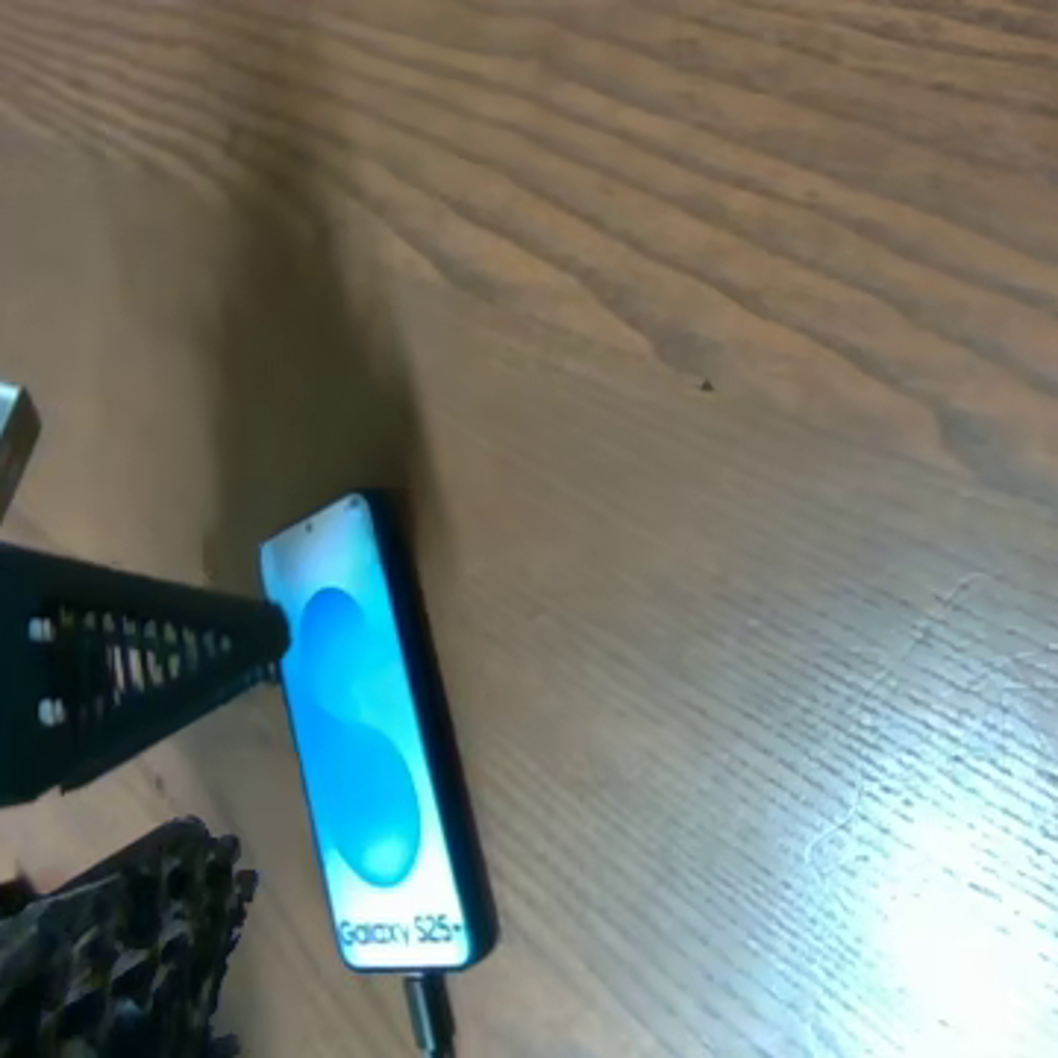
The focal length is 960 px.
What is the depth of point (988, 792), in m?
0.204
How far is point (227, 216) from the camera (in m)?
0.371
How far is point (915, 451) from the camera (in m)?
0.212
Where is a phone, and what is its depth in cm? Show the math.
Pixel: (377, 759)
Edge pixels: (323, 513), (425, 969)
Span in the image = √((425 - 323)² + (969 - 513)²) = 467 px
Real span ≈ 15.3 cm
Depth = focal length · real span / span in the image = 960 · 15.3 / 467 = 31.5 cm
